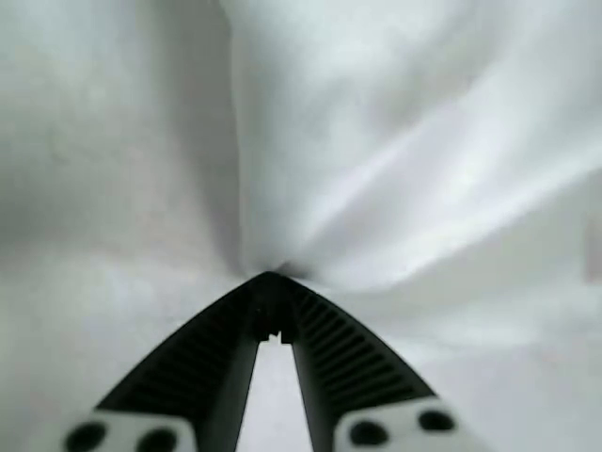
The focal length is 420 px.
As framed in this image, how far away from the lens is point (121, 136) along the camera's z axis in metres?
0.11

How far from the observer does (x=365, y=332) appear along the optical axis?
0.340 ft

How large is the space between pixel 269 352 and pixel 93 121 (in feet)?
0.29

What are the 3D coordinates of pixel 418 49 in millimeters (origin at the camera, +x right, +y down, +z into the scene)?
(28, -41, 100)

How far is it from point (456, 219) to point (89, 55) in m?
0.10

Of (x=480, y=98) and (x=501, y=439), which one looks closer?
(x=480, y=98)

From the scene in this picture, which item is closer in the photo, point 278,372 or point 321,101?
point 321,101

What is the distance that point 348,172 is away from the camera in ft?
0.38

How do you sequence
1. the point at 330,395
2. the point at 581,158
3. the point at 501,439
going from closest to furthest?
the point at 330,395 < the point at 581,158 < the point at 501,439

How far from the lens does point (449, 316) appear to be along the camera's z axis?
138mm

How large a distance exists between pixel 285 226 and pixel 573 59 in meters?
0.08

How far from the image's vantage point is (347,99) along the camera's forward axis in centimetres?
10.5

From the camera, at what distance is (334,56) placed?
3.97 inches

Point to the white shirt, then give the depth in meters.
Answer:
(377, 169), 0.114 meters

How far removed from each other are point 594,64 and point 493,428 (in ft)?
0.43

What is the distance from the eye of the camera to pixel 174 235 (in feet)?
0.40

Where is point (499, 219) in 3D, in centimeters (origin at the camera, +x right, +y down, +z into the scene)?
(5.7, -0.2, 12.2)

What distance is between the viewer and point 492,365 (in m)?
0.15
